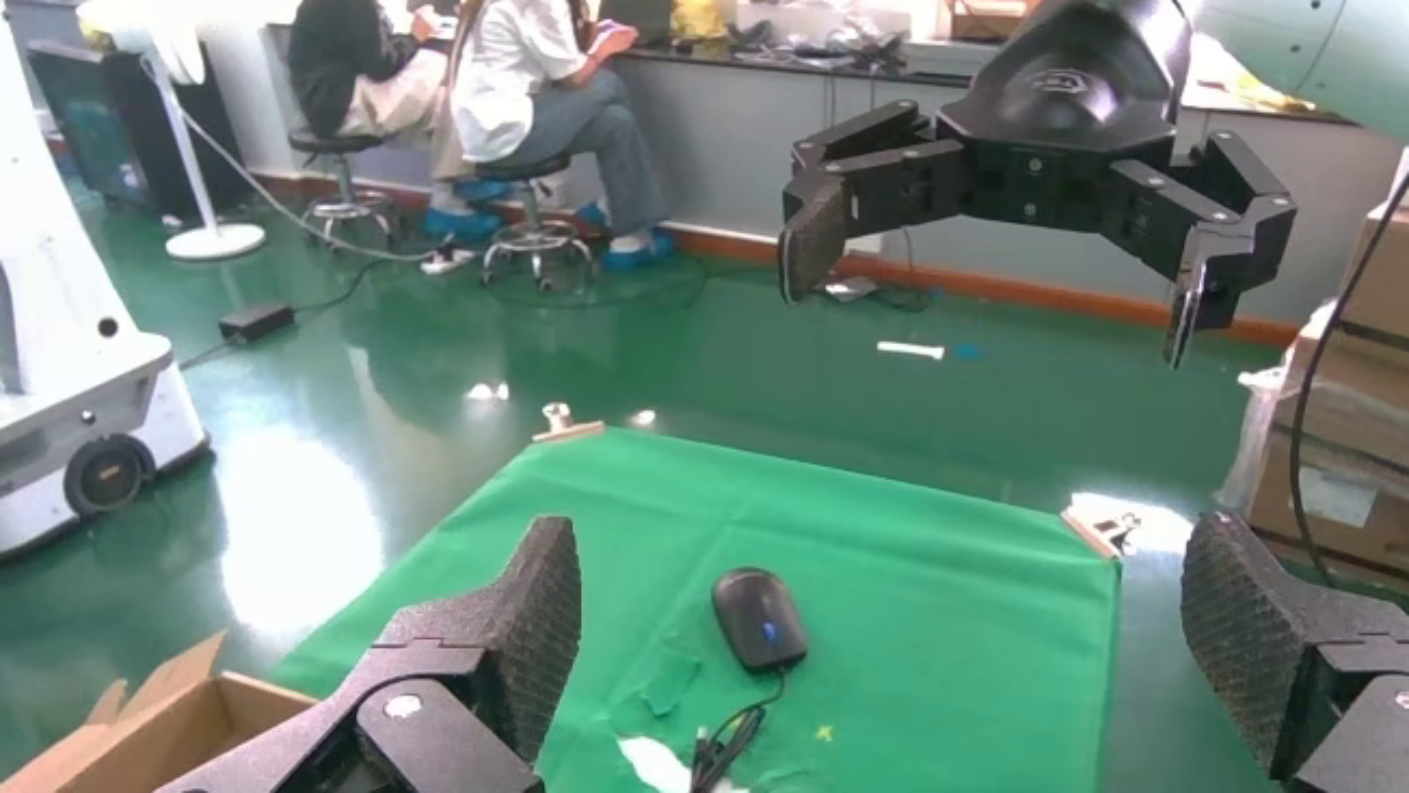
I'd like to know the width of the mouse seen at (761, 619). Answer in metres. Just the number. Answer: 0.060
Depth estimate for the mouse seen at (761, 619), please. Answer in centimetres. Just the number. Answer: 69.8
